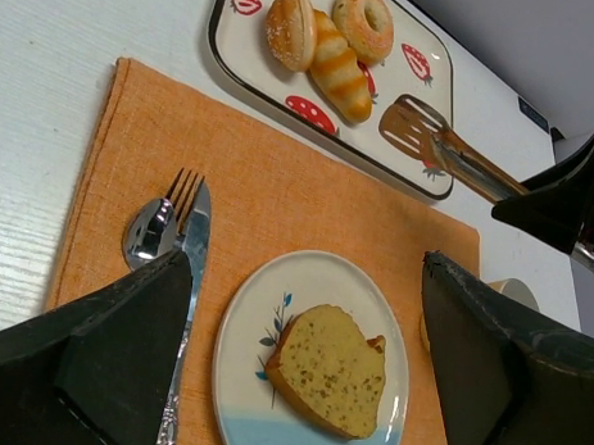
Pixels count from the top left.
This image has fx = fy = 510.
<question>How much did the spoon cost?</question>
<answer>The photo can't show what the spoon cost.</answer>
<question>Looking at this photo, what's the depth of the surface at [475, 118] (cm)? Leave out the unit.</question>
<answer>74.5</answer>
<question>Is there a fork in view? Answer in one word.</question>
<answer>Yes</answer>
<question>From the camera, how far is the slice located at [330, 368] (cm)? Leave out the unit.</question>
<answer>40.1</answer>
<question>The surface at [5, 310]: less than 50 centimeters from camera?</question>
<answer>yes</answer>
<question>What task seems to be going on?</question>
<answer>A gripper seems to be serving or arranging food at a table setting.</answer>
